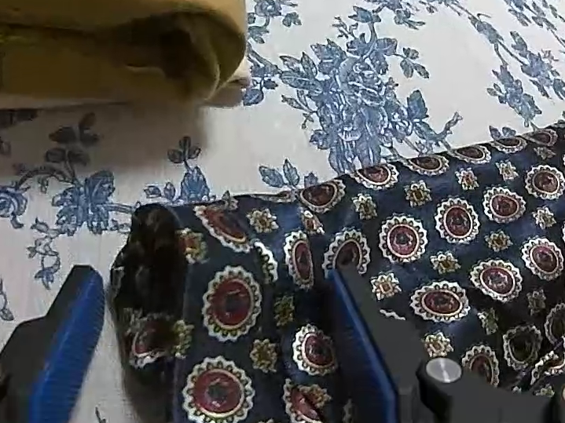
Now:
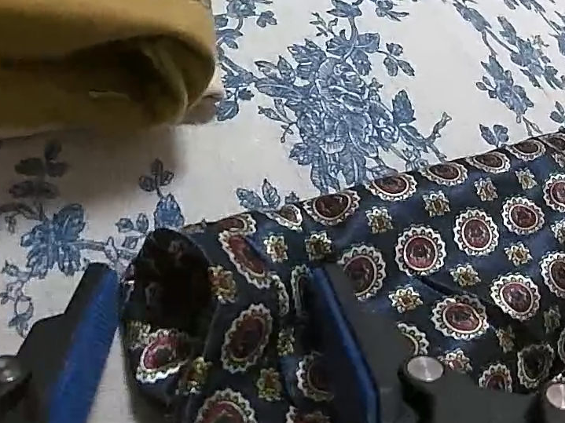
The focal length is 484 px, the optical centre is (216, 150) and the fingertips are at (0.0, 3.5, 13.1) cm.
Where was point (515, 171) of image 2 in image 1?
[495, 163]
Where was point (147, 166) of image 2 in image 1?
[176, 141]
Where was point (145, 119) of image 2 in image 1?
[179, 95]
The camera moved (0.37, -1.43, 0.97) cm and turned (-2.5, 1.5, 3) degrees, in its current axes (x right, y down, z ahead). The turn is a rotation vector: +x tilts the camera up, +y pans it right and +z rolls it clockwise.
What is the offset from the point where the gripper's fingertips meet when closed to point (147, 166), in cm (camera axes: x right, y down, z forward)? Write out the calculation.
Match in image 1: (176, 141)
Lens distortion: small
Without the rotation = (176, 141) rotated by (2.5, -1.5, -3) degrees = (162, 122)
Shift in y = 122 - 166 = -44 px
Pixels from centre = 122 - 150 = -28 px
Depth = (focal length * move down - pixels from centre * move ahead) / shift = (484 * (-1.43) - (-28) * 0.97) / (-44) = (-692.12 - (-27.16)) / (-44) = -664.96 / (-44) = 15.1 cm
Right of the camera = (x - centre x) * depth / focal length = (147 - 216) * 15.1 / 484 = -2.2 cm
Down from the camera = (y - centre y) * depth / focal length = (166 - 150) * 15.1 / 484 = 0.5 cm
Offset = (right, down, depth) - fingertips = (-2.2, 0.5, 15.1) - (0.0, 3.5, 13.1) = (-2.2, -3.0, 2.0) cm
Between the fingers? no
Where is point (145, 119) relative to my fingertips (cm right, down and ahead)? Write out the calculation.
Match in image 1: (179, 95)
Lens distortion: small
Without the rotation = (179, 95) rotated by (2.5, -1.5, -3) degrees = (163, 76)
Shift in y = 76 - 119 = -43 px
Pixels from centre = 76 - 150 = -74 px
Depth = (focal length * move down - pixels from centre * move ahead) / shift = (484 * (-1.43) - (-74) * 0.97) / (-43) = (-692.12 - (-71.78)) / (-43) = -620.34 / (-43) = 14.4 cm
Right of the camera = (x - centre x) * depth / focal length = (145 - 216) * 14.4 / 484 = -2.1 cm
Down from the camera = (y - centre y) * depth / focal length = (119 - 150) * 14.4 / 484 = -0.9 cm
Offset = (right, down, depth) - fingertips = (-2.1, -0.9, 14.4) - (0.0, 3.5, 13.1) = (-2.1, -4.4, 1.3) cm
Between the fingers? no
